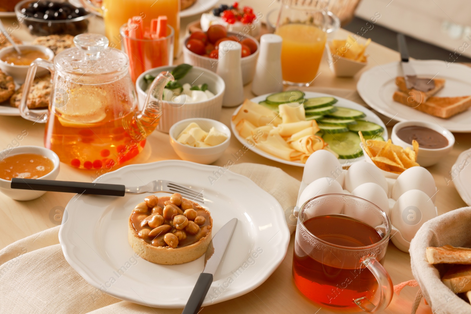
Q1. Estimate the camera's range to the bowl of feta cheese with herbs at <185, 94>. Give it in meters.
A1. 0.918 meters

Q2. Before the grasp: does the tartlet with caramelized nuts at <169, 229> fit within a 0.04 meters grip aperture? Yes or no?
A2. no

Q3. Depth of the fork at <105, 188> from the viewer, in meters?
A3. 0.730 meters

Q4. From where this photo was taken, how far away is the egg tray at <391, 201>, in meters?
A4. 0.745 meters

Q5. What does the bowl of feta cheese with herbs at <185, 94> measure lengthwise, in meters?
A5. 0.130 meters

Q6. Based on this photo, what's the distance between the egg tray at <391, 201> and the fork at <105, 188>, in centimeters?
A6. 34.6 centimeters

